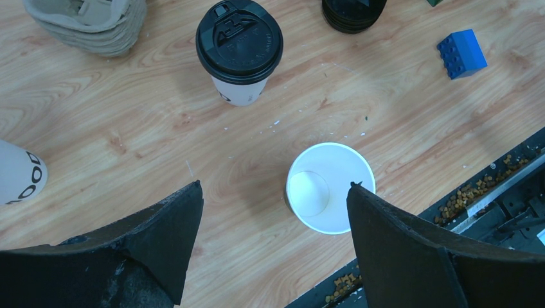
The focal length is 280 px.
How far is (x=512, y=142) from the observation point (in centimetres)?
43.3

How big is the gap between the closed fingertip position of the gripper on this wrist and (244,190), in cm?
22.0

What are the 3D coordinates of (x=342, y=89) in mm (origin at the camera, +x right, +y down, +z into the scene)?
(97, -100, 411)

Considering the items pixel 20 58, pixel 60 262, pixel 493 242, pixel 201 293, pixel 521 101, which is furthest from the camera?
pixel 521 101

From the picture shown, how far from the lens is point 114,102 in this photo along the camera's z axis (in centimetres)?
36.3

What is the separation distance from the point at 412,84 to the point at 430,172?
13.8cm

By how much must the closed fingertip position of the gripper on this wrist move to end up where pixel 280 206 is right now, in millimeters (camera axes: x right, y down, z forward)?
(5, 48, 217)

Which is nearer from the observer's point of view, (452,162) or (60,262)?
(60,262)

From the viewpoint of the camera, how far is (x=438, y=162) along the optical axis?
1.340 feet

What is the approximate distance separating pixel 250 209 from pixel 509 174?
41.2cm

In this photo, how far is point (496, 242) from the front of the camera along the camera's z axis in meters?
0.393

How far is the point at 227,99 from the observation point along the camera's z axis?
0.367 m

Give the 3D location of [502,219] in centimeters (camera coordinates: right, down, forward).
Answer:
(33.3, 9.3, 40.6)

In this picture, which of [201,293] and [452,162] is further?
[452,162]

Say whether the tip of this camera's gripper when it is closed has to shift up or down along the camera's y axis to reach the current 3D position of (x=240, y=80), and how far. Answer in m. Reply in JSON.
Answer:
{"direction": "up", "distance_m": 0.094}

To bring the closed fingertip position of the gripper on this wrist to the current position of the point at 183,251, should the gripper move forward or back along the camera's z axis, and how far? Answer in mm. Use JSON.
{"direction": "back", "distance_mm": 32}

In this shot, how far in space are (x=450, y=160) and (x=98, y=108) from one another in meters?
0.498

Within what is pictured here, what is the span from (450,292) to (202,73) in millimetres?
384

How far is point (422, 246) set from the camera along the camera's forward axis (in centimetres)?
7.5

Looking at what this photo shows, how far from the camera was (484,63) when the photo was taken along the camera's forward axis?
0.413m

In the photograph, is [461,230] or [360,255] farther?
[461,230]

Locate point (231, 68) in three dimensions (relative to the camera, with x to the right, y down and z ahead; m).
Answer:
(-0.045, -0.086, 0.271)

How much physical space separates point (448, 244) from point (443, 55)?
466 mm

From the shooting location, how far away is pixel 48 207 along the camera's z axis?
0.330 m

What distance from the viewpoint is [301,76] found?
1.332 ft

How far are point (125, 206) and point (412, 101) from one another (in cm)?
43.0

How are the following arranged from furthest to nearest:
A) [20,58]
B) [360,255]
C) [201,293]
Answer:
[20,58], [201,293], [360,255]
